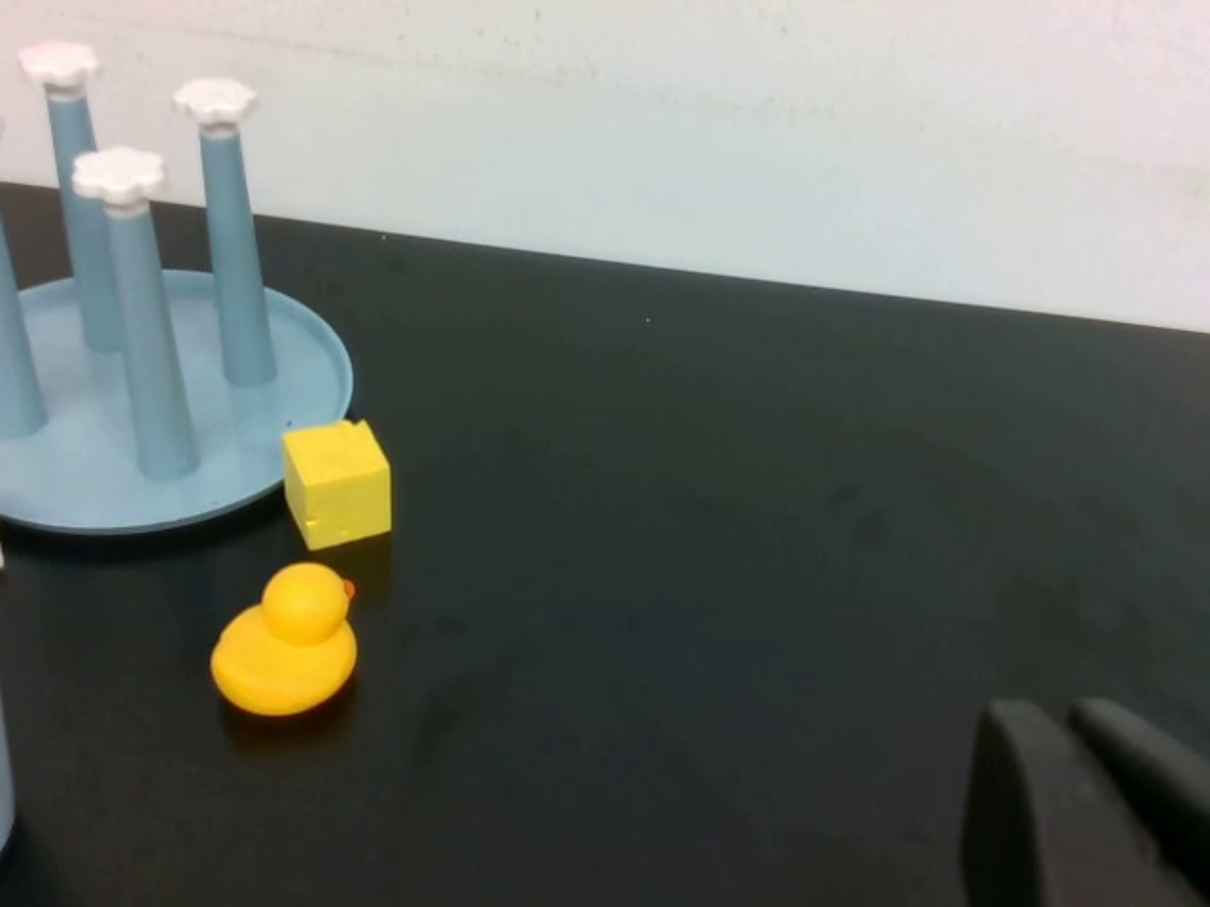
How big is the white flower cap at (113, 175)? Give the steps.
Actual size ≈ 2.7 cm
Endpoints: (73, 168), (165, 184)
Size in the image = √((165 - 73)² + (184 - 168)²) = 93 px
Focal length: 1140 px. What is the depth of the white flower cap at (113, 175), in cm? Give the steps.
Distance = focal length · actual size / size in the image = 1140 · 2.7 / 93 = 33.1 cm
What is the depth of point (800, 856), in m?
0.32
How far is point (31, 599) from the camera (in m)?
0.36
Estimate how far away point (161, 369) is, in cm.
38.2
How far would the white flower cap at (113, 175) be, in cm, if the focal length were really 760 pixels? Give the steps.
Distance = focal length · actual size / size in the image = 760 · 2.7 / 93 = 22.1 cm
